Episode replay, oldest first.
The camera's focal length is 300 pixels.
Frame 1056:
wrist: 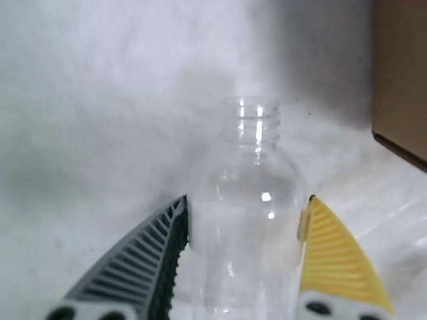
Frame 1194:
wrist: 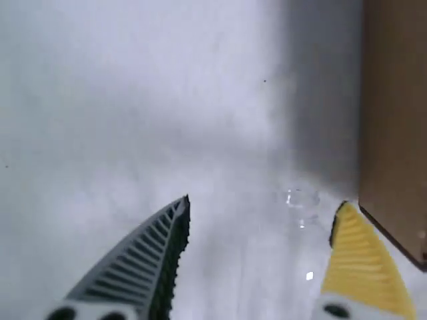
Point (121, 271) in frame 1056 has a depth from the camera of 3.4 in.
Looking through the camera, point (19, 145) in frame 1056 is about 4.8 in away.
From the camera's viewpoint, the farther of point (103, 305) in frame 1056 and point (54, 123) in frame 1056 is point (54, 123) in frame 1056.
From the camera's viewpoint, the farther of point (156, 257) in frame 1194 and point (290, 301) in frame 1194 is point (290, 301) in frame 1194.
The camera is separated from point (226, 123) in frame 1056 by 4.6 in.
